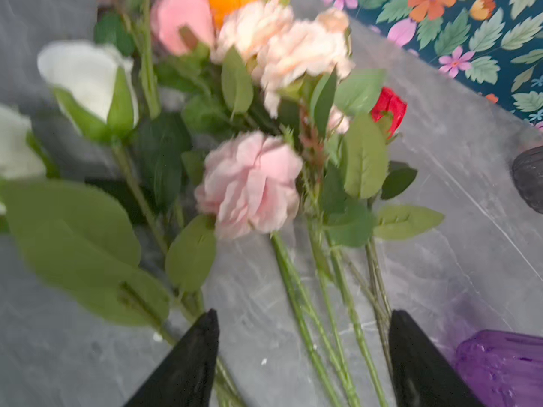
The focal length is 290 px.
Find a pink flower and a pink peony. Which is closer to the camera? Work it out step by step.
Pink flower: at (247, 192), depth ≈ 18.1 cm
Pink peony: at (182, 8), depth ≈ 22.6 cm
Comparison: 18.1 < 22.6
Answer: pink flower
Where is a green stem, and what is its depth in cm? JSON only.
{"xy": [353, 313], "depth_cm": 23.7}
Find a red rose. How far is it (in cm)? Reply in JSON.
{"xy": [390, 103], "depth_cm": 30.7}
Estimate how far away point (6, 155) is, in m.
0.14
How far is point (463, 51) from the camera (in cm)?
50.2
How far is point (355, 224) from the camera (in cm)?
18.2
